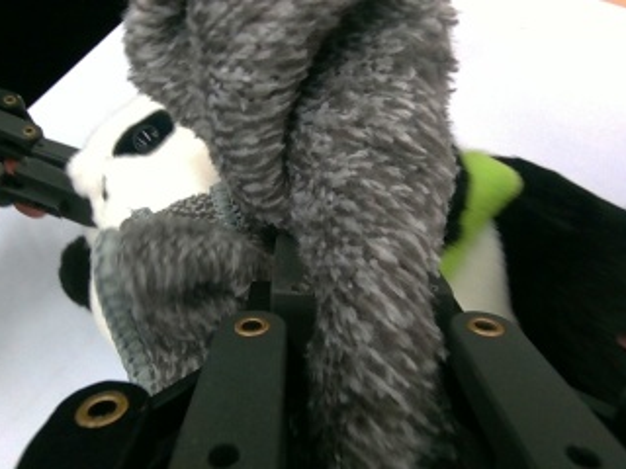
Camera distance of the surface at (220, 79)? 73 mm
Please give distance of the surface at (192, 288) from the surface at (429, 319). 53 mm
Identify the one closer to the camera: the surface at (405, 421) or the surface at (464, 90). The surface at (405, 421)
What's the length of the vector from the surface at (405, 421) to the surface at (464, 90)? 240 mm
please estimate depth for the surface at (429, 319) 74 mm
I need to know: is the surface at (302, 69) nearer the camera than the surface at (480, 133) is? Yes
